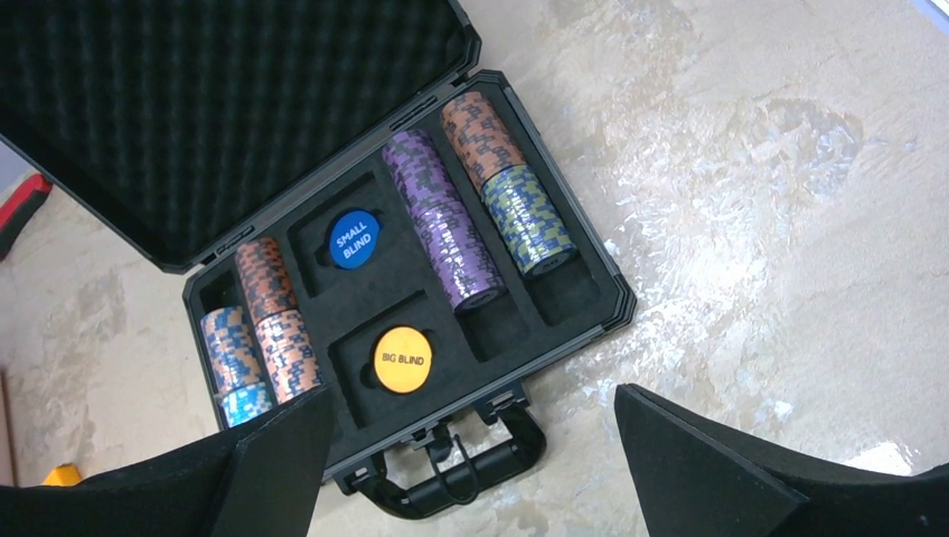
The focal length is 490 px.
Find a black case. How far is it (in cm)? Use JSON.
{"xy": [206, 112], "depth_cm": 37.6}
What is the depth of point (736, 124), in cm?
33.9
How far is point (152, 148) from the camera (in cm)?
38.6
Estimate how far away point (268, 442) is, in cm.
9.9
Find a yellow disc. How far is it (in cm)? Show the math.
Location: (403, 349)
Endpoints: (402, 327), (402, 393)
Size in pixels = 393 - 327 = 66 px
Real size ~ 4.8 cm
Distance = focal length * real size / size in pixels = 490 * 4.8 / 66 = 35.6 cm
